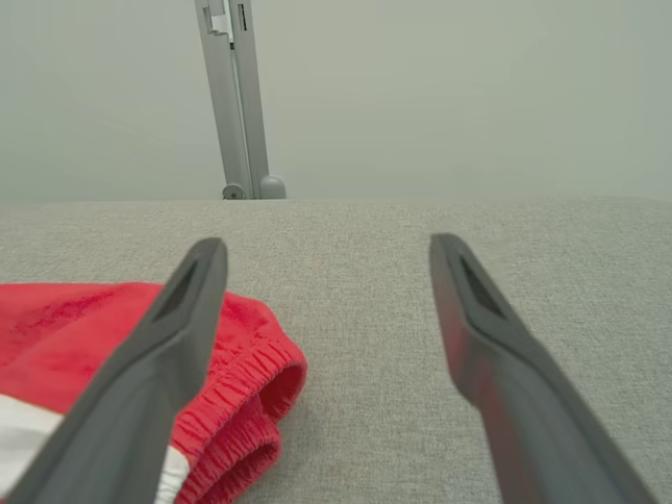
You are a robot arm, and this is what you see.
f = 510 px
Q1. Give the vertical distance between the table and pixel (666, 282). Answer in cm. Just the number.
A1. 0.0

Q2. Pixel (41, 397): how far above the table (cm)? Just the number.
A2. 7.7

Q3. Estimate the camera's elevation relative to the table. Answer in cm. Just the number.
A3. 22.0

